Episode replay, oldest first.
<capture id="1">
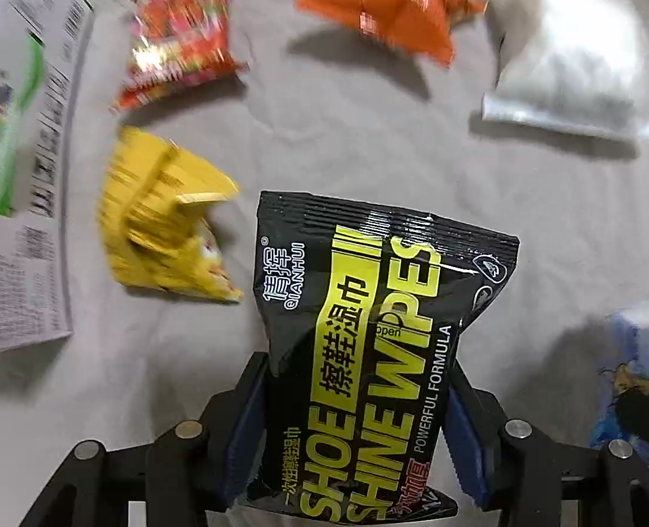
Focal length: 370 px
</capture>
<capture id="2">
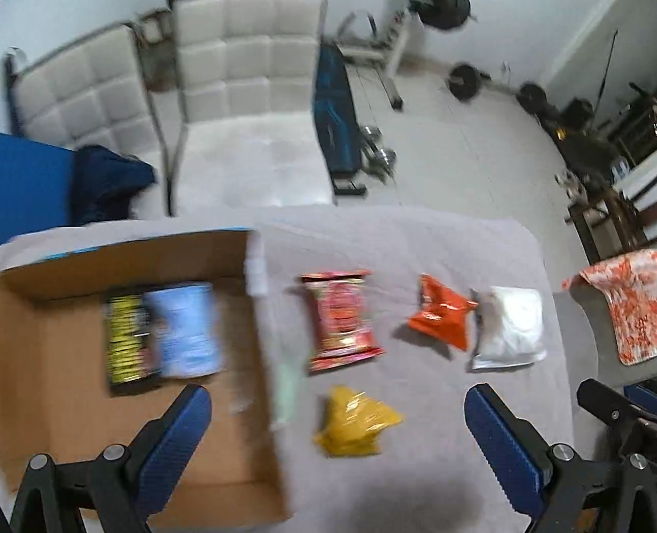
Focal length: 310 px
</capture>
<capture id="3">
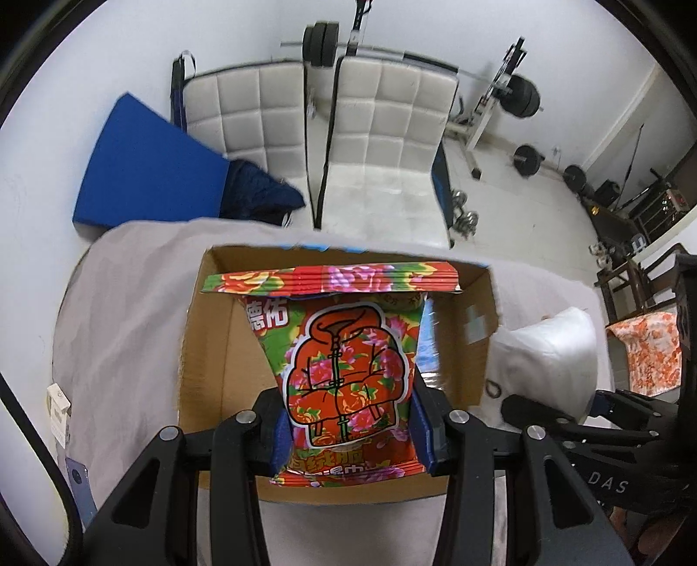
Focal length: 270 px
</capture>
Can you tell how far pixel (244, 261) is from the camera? 291 millimeters
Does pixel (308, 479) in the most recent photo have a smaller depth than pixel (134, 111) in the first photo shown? yes
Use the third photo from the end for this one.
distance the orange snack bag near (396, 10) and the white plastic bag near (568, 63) 114 millimeters
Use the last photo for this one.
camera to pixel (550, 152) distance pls 1753 millimeters
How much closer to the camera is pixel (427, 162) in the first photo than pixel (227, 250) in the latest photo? 62 millimeters
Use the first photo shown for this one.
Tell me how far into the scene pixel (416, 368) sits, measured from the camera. 90 millimeters
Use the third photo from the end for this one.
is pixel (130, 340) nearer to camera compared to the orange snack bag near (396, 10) no
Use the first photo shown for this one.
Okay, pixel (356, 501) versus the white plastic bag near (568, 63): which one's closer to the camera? pixel (356, 501)
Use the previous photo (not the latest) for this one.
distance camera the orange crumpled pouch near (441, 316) 348 millimeters
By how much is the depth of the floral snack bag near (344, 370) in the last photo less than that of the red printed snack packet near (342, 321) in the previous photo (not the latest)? 248 millimeters
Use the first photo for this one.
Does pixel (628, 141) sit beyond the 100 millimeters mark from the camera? yes
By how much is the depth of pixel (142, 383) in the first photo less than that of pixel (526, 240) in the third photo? 1241 millimeters
